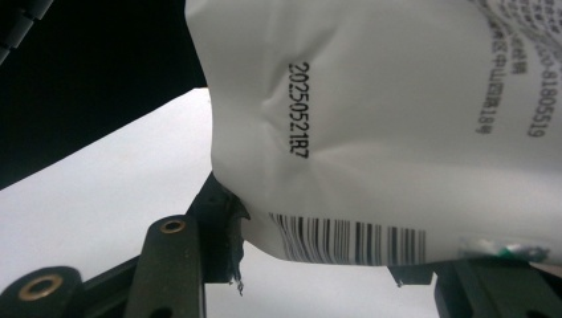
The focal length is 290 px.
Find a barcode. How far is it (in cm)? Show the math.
Pixel: (325, 241)
Endpoints: (283, 237), (424, 250)
Span in the image = √((424 − 283)² + (250 − 237)²) = 142 px
Physical span ≈ 3.3 cm
Depth = focal length × physical span / span in the image = 290 × 3.3 / 142 = 6.7 cm
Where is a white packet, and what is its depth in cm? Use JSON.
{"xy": [389, 167], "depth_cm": 6.5}
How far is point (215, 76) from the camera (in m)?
0.070
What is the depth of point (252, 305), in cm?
18.3
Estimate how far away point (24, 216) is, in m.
0.286
